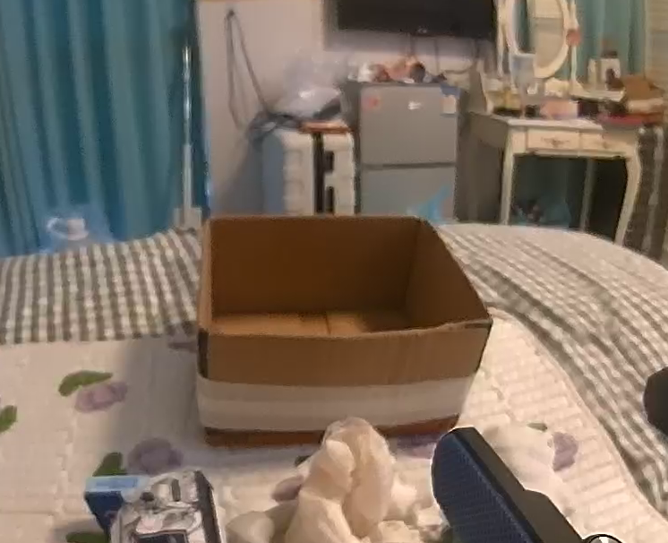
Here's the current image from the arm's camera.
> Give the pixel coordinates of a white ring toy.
I can't find the white ring toy in this picture.
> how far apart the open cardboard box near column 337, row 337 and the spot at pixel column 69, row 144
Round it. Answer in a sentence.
The actual distance between the open cardboard box near column 337, row 337 and the spot at pixel column 69, row 144 is close to 2.1 meters.
